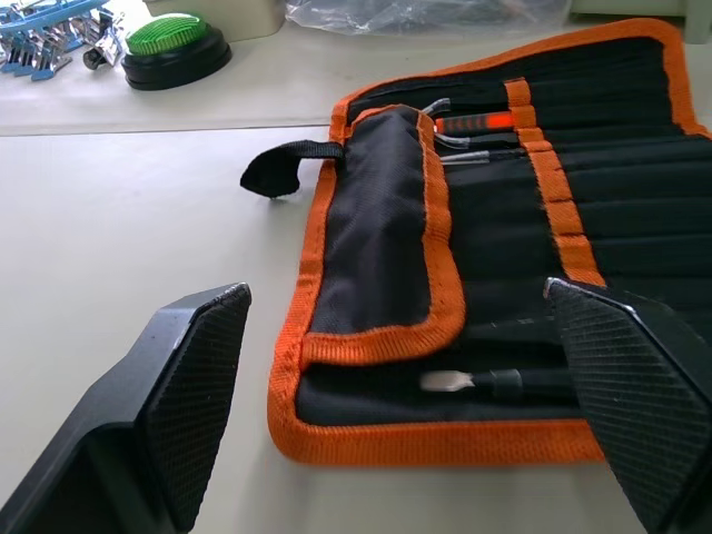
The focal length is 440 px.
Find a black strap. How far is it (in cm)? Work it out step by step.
Position in the image: (277, 167)
Endpoints: (243, 186), (342, 147)
Apparent size = √((342 − 243)² + (186 − 147)²) = 106 px
True size ≈ 5.0 cm
Depth = focal length × true size ÷ apparent size = 440 × 5.0 ÷ 106 = 20.8 cm
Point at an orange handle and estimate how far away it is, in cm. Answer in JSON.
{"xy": [473, 118], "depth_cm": 20.9}
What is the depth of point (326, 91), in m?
0.283
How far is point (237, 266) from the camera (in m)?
0.185
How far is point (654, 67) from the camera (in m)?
0.205
